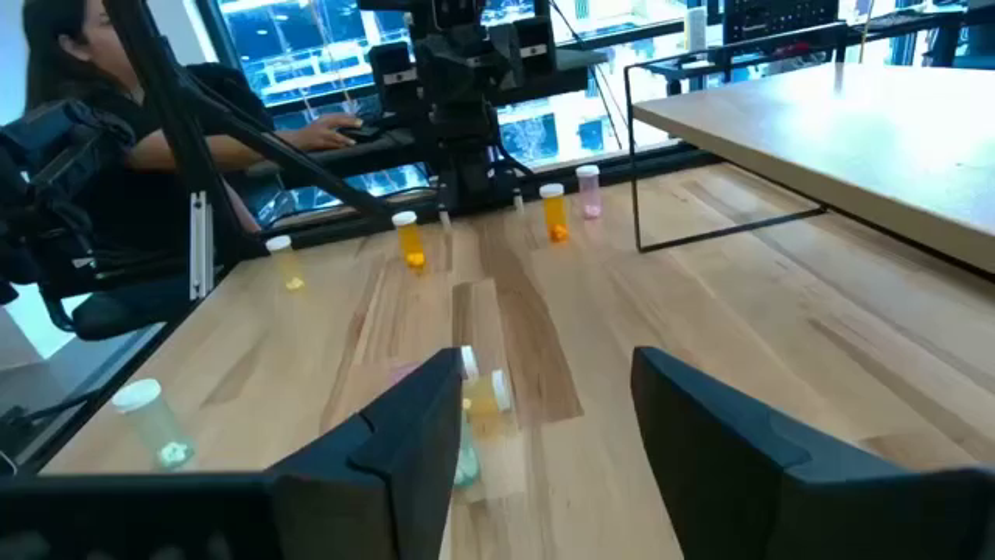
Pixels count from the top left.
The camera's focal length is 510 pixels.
Is the white cap @ (x=140, y=391) left or right of the gripper, and by how much? Round it. Write numbers in words. twenty-six centimetres to the left
Operator here: in the gripper camera, should I jog up or down to aim at the white cap @ (x=140, y=391)? down
How far must I push the gripper forward so the fingertips line up with the white cap @ (x=140, y=391)? Round it. Write numbers in words. nineteen centimetres
